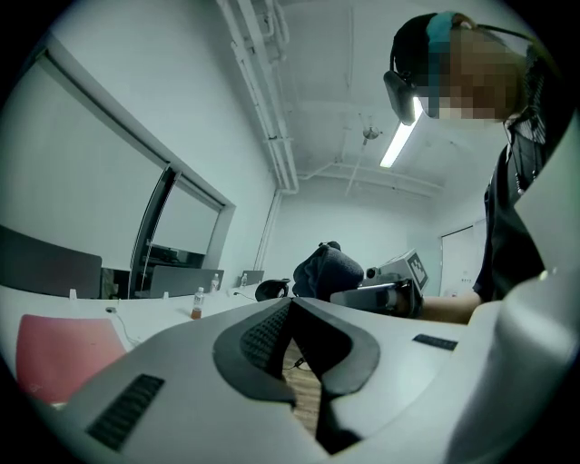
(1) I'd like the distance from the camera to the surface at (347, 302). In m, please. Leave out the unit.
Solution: 0.15
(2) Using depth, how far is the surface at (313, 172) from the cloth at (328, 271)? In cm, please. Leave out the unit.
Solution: 270
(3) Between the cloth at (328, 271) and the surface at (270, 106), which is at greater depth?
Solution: surface at (270, 106)
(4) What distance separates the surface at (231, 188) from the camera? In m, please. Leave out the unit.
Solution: 1.41
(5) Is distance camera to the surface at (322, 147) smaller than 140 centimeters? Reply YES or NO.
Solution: NO
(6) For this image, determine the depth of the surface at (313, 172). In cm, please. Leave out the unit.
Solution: 254
